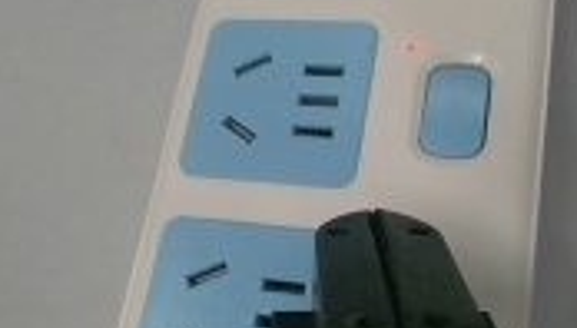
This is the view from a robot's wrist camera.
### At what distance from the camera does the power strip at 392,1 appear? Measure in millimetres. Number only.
140

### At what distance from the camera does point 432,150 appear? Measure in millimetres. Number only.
126

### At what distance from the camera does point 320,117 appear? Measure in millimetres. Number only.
134

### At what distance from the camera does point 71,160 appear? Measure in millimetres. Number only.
181

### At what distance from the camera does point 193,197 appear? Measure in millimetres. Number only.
134

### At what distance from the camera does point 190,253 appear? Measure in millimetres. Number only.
129

